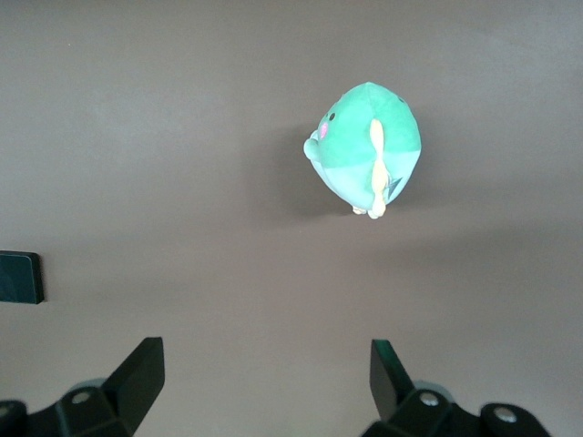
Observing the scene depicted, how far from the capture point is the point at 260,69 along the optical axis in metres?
0.486

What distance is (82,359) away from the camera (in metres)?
0.601

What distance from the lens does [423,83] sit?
47.9 centimetres

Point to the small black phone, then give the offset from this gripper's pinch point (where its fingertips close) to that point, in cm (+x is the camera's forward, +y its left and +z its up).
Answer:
(21,278), offset (39.3, 42.4, -3.3)

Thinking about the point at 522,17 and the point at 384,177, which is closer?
the point at 384,177

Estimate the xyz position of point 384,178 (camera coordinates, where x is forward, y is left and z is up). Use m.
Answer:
(0.328, -0.085, 0.038)

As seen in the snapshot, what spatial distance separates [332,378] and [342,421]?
8.7cm

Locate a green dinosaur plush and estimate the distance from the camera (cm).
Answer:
(365, 148), 32.8 cm

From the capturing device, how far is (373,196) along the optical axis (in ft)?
1.132

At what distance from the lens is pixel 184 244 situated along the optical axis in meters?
0.546

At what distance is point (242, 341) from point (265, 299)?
0.279ft

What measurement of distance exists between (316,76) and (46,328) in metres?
0.599

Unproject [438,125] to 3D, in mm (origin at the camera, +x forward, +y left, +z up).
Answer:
(490, -202, 132)

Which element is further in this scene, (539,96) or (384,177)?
(539,96)

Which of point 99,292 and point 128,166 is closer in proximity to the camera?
point 128,166

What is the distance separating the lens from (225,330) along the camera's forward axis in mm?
576

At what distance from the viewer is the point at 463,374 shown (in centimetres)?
57.1

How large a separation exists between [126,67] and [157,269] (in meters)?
0.300

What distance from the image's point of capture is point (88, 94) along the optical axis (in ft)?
1.652
